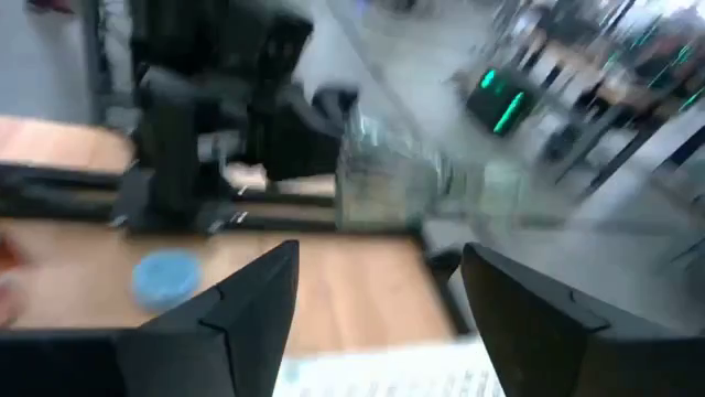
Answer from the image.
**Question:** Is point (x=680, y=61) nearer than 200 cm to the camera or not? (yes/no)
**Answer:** No.

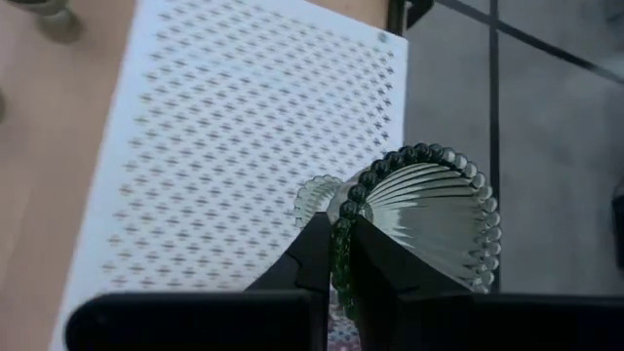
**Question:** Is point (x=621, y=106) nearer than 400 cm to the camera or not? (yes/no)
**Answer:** Yes.

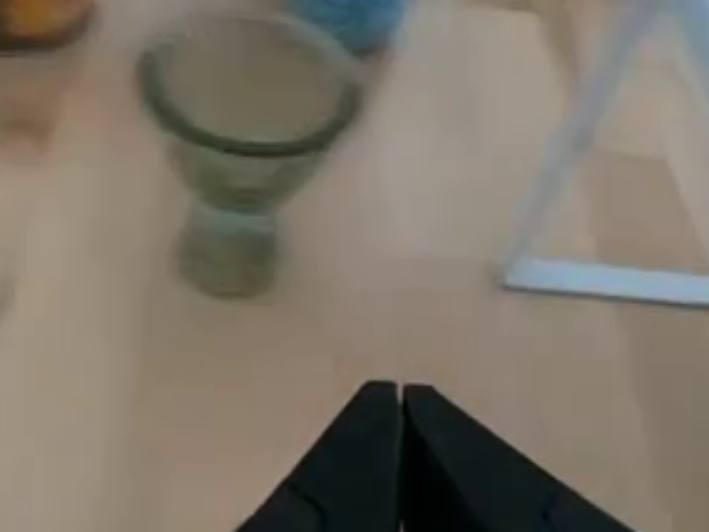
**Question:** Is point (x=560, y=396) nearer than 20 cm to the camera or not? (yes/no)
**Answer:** No.

